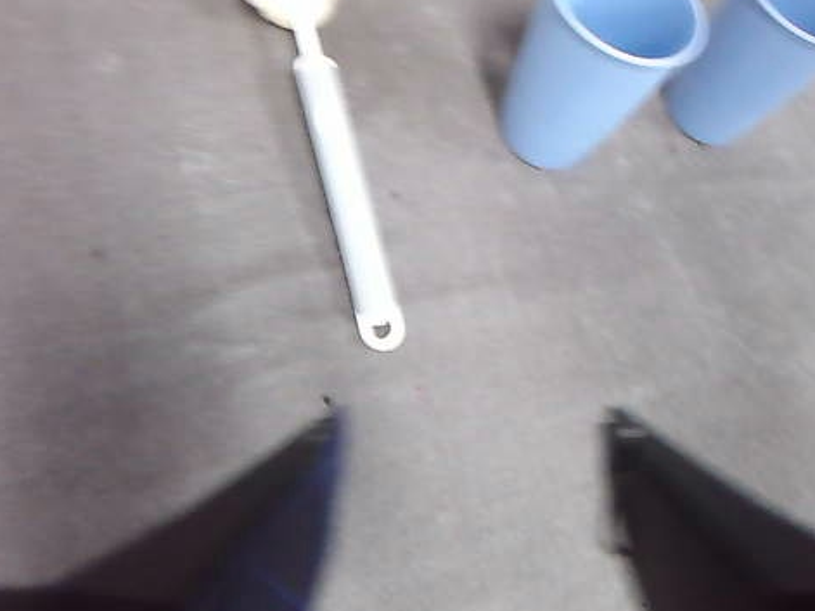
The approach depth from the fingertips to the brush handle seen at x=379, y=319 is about 0.230 m.
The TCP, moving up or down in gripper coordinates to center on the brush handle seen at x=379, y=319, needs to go 0.078 m down.
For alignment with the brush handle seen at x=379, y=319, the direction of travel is left.
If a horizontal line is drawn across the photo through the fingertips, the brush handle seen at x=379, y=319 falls above it.
